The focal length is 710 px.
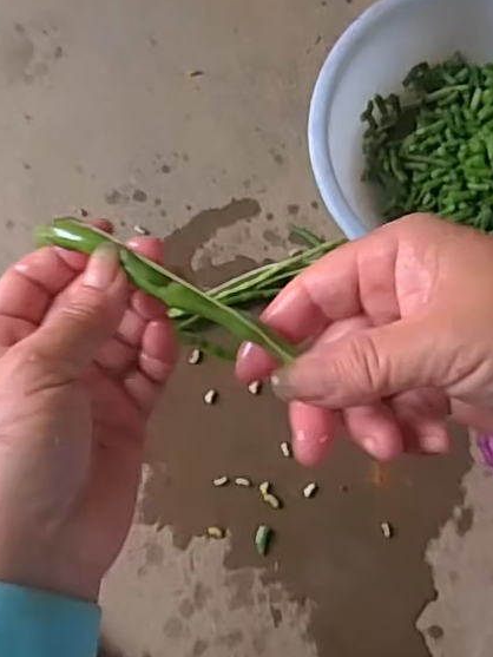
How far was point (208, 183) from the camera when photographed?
75.2 centimetres

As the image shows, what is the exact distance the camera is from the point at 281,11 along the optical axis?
0.811 meters

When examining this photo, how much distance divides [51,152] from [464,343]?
0.643 metres

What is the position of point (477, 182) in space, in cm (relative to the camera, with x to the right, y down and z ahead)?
(23.1, -14.7, 71.4)

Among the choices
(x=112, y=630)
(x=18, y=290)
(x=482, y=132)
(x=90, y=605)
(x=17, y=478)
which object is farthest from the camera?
(x=482, y=132)

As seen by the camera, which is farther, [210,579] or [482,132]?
[482,132]

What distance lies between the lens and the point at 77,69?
0.780 m

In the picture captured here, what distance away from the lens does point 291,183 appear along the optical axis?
0.757 metres

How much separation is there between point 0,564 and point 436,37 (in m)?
0.716

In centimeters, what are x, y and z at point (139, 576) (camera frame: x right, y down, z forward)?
(-9.9, 22.9, 66.1)

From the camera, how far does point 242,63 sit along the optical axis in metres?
0.789

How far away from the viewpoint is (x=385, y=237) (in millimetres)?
239

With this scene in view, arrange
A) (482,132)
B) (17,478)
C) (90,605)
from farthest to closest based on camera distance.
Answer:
(482,132) > (90,605) > (17,478)

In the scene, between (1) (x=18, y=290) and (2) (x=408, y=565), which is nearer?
(1) (x=18, y=290)

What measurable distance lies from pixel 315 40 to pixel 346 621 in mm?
612

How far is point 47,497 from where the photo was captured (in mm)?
207

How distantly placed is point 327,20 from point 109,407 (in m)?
0.687

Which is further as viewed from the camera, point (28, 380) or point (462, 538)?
point (462, 538)

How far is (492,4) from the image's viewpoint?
72.4 cm

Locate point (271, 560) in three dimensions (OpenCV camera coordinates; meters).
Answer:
(0.023, 0.216, 0.669)

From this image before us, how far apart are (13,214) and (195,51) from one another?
277 millimetres

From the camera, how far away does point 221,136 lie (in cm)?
76.6
